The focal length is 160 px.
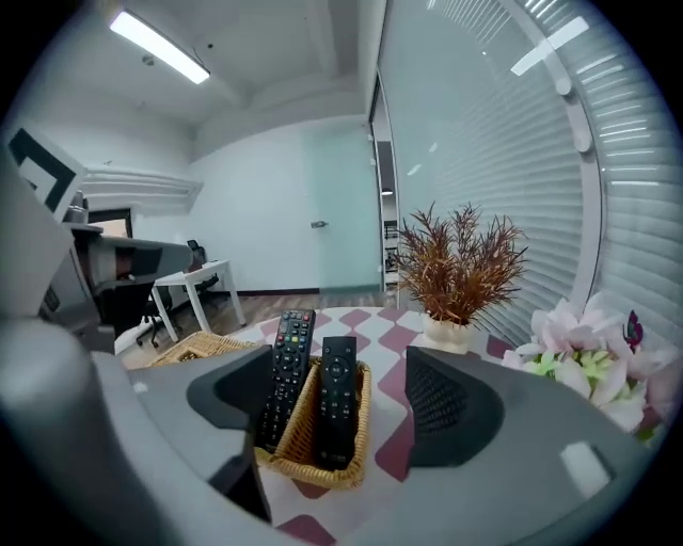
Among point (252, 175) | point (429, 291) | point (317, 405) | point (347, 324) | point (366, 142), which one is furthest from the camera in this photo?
point (252, 175)

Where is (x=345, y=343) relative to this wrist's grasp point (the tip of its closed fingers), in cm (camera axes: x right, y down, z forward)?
(1.2, 3.0, 6.9)

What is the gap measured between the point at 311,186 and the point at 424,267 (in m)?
2.133

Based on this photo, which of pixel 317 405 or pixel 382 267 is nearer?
pixel 317 405

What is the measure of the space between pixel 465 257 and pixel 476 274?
0.089 metres

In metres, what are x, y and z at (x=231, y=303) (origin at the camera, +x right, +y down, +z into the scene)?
(-1.738, 0.510, 2.256)

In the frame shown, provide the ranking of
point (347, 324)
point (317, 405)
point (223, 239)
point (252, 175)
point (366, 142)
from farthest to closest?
point (223, 239)
point (252, 175)
point (366, 142)
point (347, 324)
point (317, 405)

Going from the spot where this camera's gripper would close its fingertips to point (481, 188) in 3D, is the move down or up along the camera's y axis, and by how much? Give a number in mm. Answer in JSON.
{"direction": "up", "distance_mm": 283}

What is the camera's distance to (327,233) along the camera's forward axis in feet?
6.952

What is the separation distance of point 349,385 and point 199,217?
3.407m

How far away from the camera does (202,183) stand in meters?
2.063

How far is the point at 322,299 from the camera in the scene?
222.9 cm

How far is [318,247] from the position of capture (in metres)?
2.186

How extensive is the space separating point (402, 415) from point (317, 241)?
2.122 metres

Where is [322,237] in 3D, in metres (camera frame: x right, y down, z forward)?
(-0.238, -0.461, 2.142)

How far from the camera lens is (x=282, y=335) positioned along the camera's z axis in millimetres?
197

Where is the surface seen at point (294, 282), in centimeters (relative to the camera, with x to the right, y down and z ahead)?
(-70.2, 16.2, 238.1)

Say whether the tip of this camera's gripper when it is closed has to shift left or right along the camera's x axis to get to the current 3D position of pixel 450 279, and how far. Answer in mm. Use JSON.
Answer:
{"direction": "right", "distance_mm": 165}

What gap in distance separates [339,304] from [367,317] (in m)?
1.643

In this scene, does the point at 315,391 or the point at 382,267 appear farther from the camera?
the point at 382,267

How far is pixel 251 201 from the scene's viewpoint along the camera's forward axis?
82.53 inches

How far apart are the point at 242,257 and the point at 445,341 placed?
2.756m

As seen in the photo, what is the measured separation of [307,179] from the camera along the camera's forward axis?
1955mm

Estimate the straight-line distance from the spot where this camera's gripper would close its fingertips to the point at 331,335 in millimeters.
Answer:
282

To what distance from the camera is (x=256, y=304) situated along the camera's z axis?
7.280 ft

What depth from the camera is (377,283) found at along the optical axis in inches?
88.09
